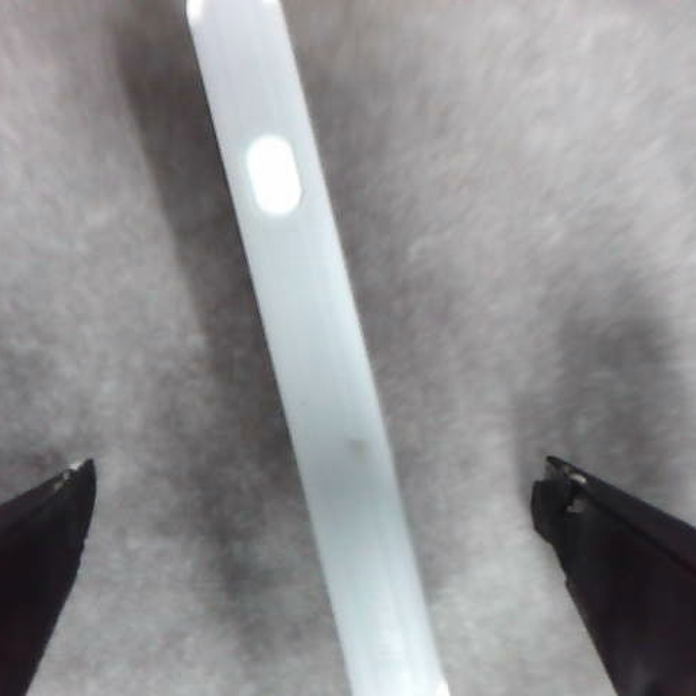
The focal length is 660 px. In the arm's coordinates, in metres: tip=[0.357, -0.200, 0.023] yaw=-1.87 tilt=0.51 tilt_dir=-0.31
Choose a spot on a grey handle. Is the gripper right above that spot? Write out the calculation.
Grey handle: pixel (316, 364)
Where the gripper would land: (319, 482)
Error right in the picture ≈ 0.000 m
Error up in the picture ≈ 0.023 m
Picture right, in the arm's axes = (cos(yaw), sin(yaw)) = (cos(-1.87), sin(-1.87)) = (-0.295, -0.956)
Picture up, in the arm's axes = (-sin(yaw), cos(yaw)) = (0.956, -0.295)
Move = error right × picture right + error up × picture up = 0.000 × (-0.295, -0.956) + 0.023 × (0.956, -0.295) = (0.022, -0.007) m
New position = tip + move = (0.357, -0.200) + (0.022, -0.007) = (0.379, -0.207) m
Distance to move = √(0.022² + (-0.007)²) = 0.023 m
Lined up (within 0.02 m)? 0.023 ≥ 0.02, so no
